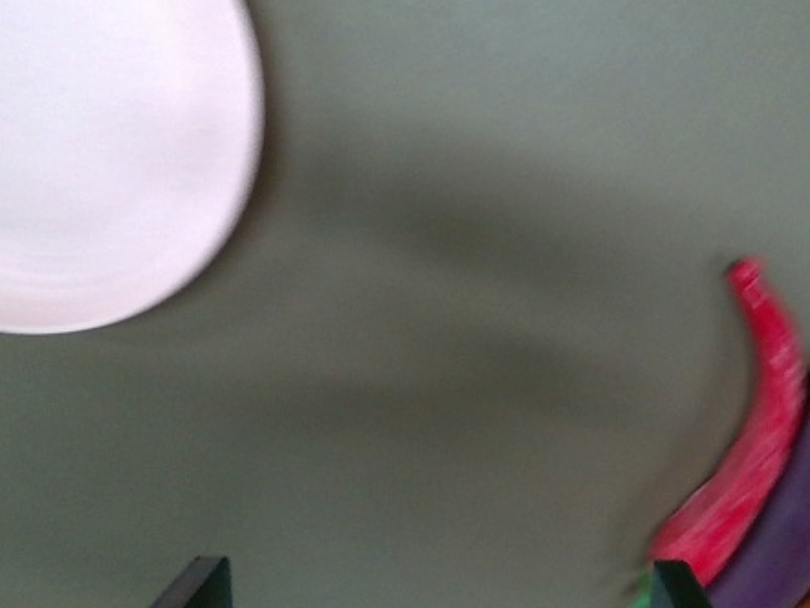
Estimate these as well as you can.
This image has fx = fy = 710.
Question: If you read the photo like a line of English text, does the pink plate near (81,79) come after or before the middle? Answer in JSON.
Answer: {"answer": "before"}

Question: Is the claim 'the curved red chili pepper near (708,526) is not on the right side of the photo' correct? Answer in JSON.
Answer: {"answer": "no"}

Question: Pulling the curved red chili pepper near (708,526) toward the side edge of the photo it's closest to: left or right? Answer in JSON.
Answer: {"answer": "right"}

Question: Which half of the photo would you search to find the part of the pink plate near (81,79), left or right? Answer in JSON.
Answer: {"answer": "left"}

